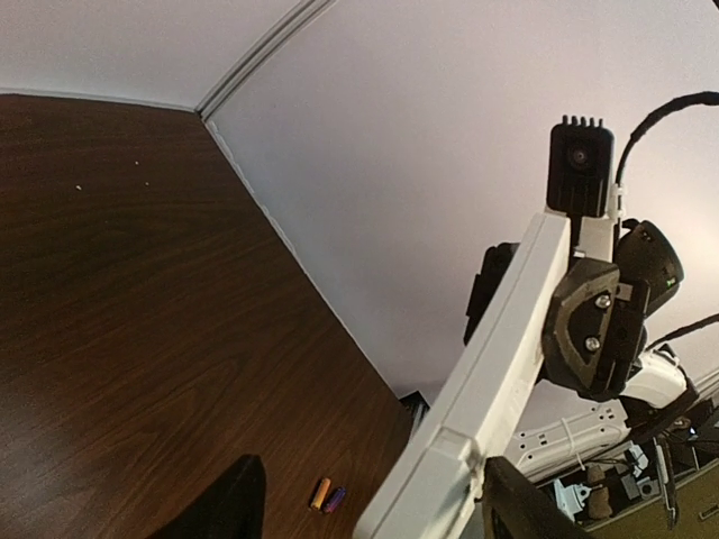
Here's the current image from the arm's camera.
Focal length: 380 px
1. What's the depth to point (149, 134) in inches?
18.6
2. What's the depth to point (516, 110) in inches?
21.5
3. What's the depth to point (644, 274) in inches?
9.0
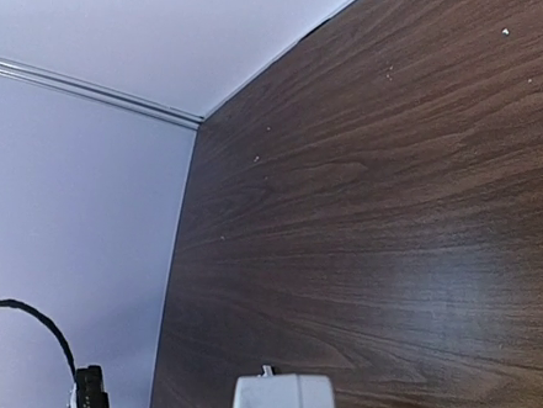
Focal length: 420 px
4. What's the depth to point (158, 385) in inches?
31.1
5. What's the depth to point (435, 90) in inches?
13.3
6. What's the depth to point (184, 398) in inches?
25.9
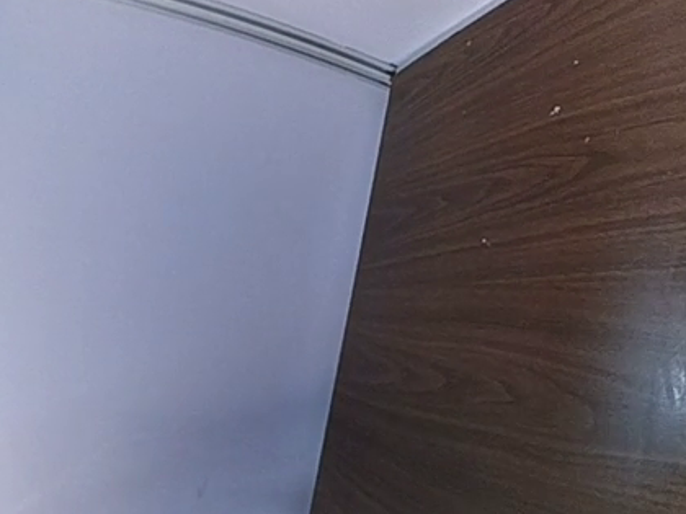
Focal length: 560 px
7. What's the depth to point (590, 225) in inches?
15.5
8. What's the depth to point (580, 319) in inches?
15.0
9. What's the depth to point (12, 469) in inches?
24.0
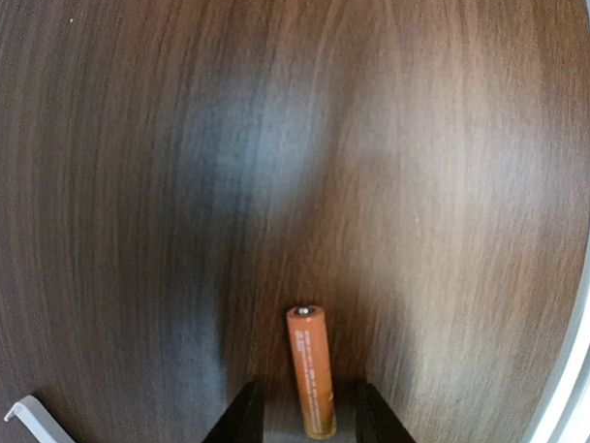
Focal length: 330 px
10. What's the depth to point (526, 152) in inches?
3.2
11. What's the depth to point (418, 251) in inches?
3.4
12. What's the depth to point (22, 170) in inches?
3.9
